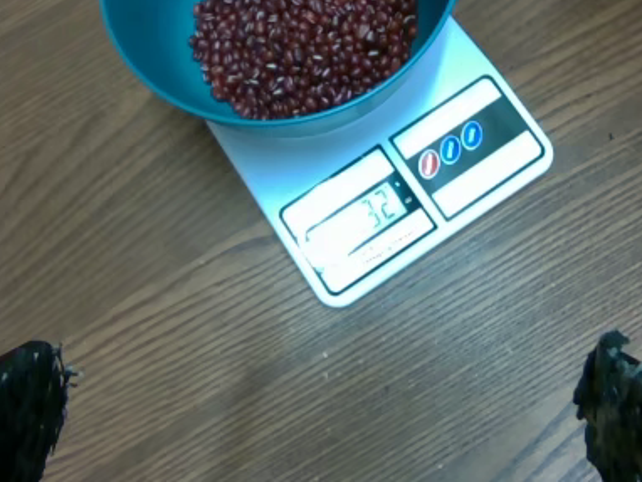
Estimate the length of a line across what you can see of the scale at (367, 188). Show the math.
Real span ~ 15.3 cm
Opposite edges: (268, 221), (499, 73)
Apparent span = sqrt((499 - 268)**2 + (221 - 73)**2) = 274 px
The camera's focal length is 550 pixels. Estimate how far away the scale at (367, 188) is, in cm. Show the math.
Depth = focal length * real span / apparent span = 550 * 15.3 / 274 = 30.7 cm
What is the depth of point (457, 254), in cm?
30.3
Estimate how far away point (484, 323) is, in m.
0.29
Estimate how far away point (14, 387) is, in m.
0.08
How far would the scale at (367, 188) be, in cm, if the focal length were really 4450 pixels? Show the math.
Depth = focal length * real span / apparent span = 4450 * 15.3 / 274 = 248.5 cm
